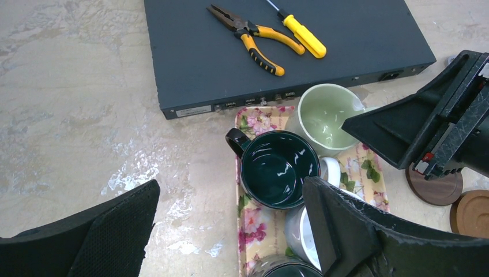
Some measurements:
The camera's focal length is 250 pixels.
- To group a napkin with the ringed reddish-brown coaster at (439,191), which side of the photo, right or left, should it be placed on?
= right
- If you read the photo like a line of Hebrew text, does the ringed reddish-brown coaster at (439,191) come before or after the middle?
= before
